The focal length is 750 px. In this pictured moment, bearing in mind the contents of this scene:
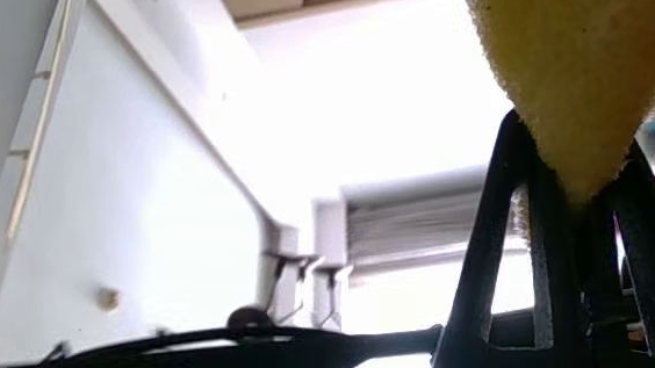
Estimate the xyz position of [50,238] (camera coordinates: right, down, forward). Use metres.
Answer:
(-0.951, 0.187, 2.917)

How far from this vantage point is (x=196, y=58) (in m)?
3.68

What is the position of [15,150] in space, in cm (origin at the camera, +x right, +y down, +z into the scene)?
(-93.3, -11.0, 254.8)

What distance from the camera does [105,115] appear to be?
3180 millimetres

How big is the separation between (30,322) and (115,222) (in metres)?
0.56

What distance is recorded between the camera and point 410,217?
4.94 metres

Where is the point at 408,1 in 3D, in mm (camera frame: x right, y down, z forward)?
(405, -914, 3702)

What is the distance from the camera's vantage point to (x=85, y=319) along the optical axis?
311.2 centimetres

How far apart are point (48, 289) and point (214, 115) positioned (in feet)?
4.10

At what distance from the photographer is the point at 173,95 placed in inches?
140.14

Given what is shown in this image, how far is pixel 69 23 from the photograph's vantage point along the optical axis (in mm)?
2757

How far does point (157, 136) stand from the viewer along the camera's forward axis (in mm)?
3529

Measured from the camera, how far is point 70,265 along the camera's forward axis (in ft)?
9.94

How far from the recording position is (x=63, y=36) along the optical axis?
8.942ft

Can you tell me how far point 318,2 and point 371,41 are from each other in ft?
1.08
